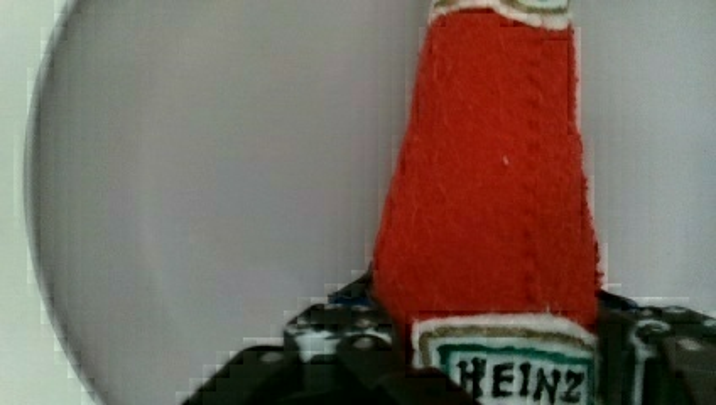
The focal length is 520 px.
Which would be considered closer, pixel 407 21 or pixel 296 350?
pixel 296 350

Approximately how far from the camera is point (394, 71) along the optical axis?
16.4 cm

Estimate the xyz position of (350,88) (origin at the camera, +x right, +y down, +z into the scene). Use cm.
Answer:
(-0.5, -3.4, 16.3)

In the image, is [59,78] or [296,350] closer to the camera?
[296,350]

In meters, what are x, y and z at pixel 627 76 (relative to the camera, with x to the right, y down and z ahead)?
(0.085, -0.039, 0.171)

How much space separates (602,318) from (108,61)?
0.511 feet

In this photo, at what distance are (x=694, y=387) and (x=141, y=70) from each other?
159 millimetres

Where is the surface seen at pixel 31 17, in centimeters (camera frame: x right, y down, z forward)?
(-9.8, -5.3, 15.3)

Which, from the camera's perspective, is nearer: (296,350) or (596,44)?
(296,350)

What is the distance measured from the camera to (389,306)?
13.1 centimetres

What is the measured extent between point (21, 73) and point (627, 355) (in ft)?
0.60

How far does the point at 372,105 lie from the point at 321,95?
0.053 feet

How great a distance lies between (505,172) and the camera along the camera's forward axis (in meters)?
0.13

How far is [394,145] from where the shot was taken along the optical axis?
0.17 metres

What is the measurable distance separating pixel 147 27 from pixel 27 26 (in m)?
0.04

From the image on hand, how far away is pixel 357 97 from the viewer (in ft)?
0.54

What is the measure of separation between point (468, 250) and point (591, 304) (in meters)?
0.03

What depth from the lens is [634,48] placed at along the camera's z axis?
170mm

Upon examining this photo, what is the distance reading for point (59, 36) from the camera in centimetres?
15.4

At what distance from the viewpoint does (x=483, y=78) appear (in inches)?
5.21

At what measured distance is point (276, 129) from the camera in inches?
6.36
